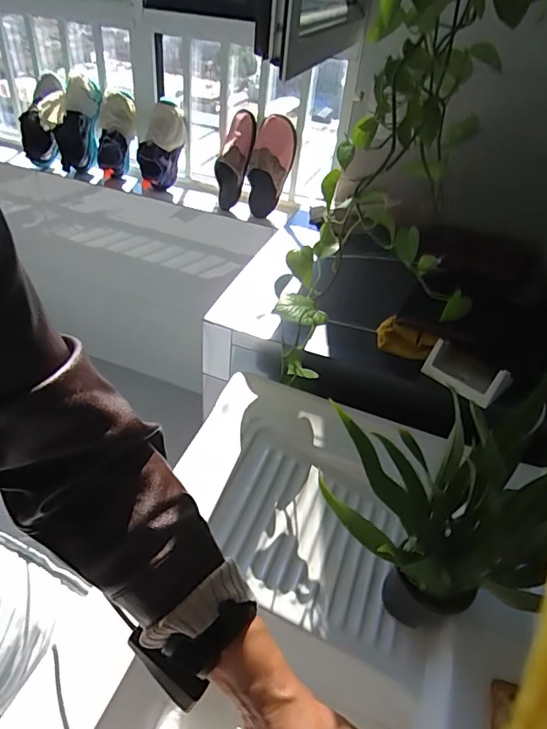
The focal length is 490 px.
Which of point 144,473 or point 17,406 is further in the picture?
point 144,473

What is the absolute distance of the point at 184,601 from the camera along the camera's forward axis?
0.324 m

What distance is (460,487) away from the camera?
1.683 feet

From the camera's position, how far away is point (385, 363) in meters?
0.746

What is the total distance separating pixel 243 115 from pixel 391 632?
1224mm

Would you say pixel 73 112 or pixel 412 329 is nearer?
pixel 412 329

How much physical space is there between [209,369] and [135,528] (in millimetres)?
511

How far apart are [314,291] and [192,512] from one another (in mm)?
372

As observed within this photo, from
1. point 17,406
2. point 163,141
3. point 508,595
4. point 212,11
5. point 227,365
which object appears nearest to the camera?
point 17,406

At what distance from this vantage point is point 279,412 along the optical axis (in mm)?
721

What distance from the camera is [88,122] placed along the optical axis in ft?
4.546

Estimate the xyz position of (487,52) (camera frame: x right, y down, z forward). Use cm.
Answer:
(25.0, -36.5, 57.5)

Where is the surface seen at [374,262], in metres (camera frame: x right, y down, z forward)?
(0.204, -0.205, 0.984)

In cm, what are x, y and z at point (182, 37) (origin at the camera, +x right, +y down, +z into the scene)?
(-23.7, -84.6, 124.1)

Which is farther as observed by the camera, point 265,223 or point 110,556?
point 265,223

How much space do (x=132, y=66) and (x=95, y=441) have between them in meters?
1.359

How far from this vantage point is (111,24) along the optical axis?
1.282 meters

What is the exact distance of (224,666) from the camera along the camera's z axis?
0.333 meters

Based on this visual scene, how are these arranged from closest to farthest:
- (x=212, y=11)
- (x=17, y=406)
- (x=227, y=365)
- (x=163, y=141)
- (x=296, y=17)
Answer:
(x=17, y=406), (x=296, y=17), (x=227, y=365), (x=212, y=11), (x=163, y=141)

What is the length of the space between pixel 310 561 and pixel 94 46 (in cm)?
143.2

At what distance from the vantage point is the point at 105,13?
1.272 metres

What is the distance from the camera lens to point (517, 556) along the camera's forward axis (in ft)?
1.497

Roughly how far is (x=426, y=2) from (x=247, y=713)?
63.8cm
